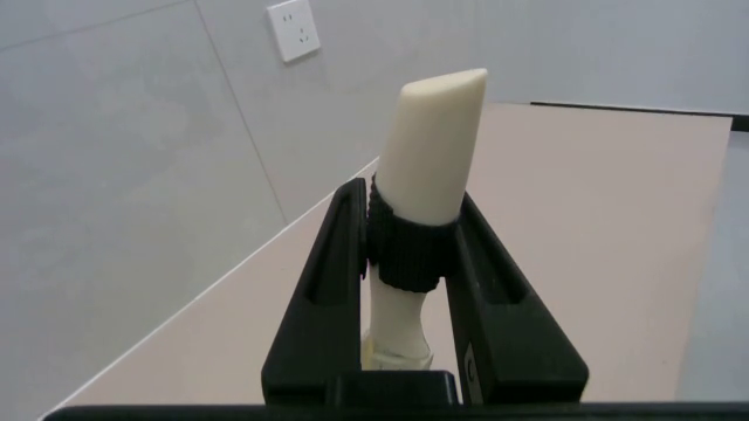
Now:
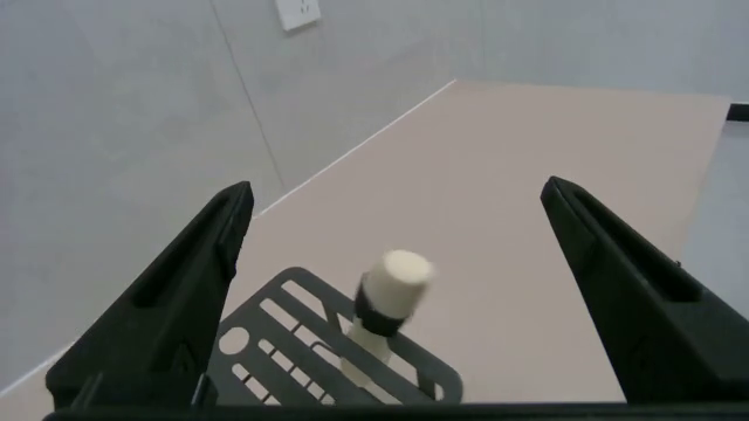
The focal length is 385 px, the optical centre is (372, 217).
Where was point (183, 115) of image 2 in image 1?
[180, 152]
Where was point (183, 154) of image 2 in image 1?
[180, 193]
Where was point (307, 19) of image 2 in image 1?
[306, 49]
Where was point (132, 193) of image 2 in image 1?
[128, 236]
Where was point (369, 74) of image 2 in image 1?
[368, 99]
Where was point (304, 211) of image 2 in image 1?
[306, 243]
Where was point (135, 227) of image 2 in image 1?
[131, 271]
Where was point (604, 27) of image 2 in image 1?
[595, 42]
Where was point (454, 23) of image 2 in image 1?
[451, 44]
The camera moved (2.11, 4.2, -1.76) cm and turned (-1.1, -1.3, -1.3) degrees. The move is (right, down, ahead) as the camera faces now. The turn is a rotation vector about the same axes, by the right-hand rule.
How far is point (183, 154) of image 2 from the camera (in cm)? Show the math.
Same point in image 1: (180, 193)
Lens distortion: small
With the camera's turn undone = (180, 193) rotated by (1.1, 1.3, 1.3) degrees = (191, 182)
Parallax in y = 182 - 154 = 28 px
Pixels from centre = 182 - 217 = -35 px
Depth = (focal length · move down - pixels from centre · move ahead) / parallax = (385 · 4.2 - (-35) · (-1.76)) / 28 = (1617 - 61.6) / 28 = 1555.4 / 28 = 55.6 cm
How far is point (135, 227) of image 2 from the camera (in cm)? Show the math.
Same point in image 1: (131, 271)
Lens distortion: small
With the camera's turn undone = (131, 271) rotated by (1.1, 1.3, 1.3) degrees = (142, 258)
Parallax in y = 258 - 227 = 31 px
Pixels from centre = 258 - 217 = 41 px
Depth = (focal length · move down - pixels from centre · move ahead) / parallax = (385 · 4.2 - 41 · (-1.76)) / 31 = (1617 - (-72.16)) / 31 = 1689.16 / 31 = 54.5 cm
